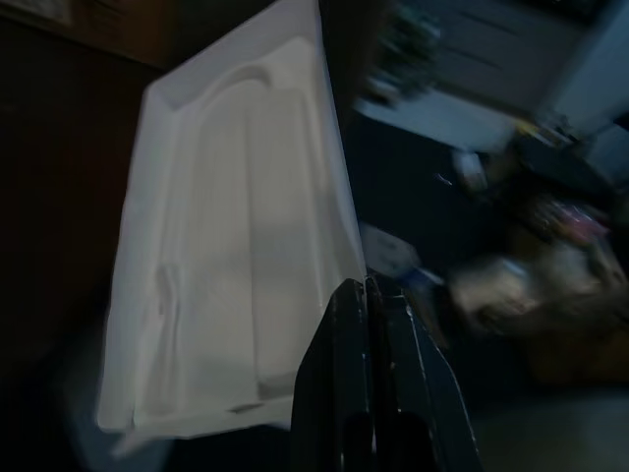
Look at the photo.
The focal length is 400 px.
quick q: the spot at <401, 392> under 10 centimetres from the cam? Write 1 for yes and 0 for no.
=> 1
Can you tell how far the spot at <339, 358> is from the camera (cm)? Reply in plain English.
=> Its depth is about 7.4 centimetres.
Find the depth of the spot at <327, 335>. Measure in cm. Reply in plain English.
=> Somewhere near 8.1 centimetres.
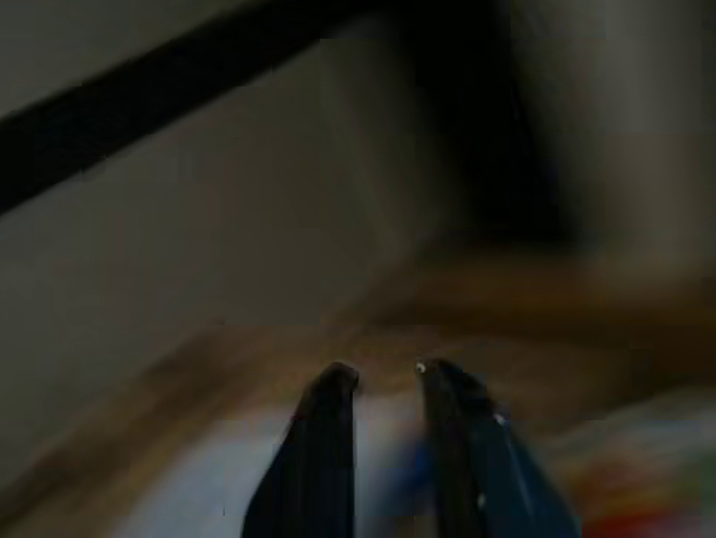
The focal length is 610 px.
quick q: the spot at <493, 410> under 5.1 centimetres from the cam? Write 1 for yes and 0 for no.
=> 0
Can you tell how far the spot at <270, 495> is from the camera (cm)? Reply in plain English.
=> Its depth is about 7.8 centimetres.
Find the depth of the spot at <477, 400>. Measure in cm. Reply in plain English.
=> Somewhere near 9.1 centimetres.
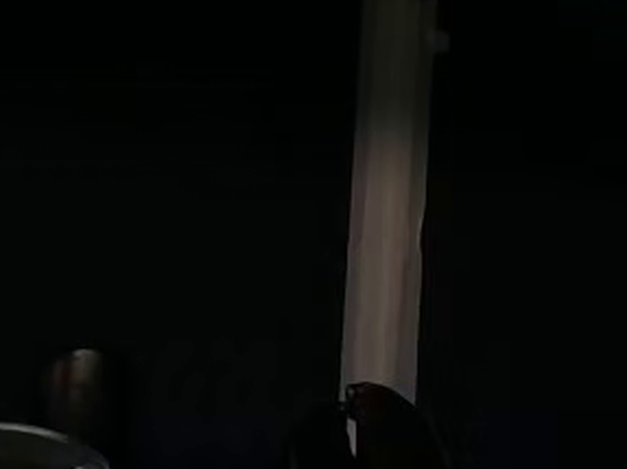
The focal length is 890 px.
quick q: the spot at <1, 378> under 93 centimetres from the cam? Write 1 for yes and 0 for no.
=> 1
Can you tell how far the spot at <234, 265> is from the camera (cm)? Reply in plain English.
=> Its depth is about 63.9 centimetres.
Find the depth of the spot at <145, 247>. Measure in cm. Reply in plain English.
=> Somewhere near 62.4 centimetres.
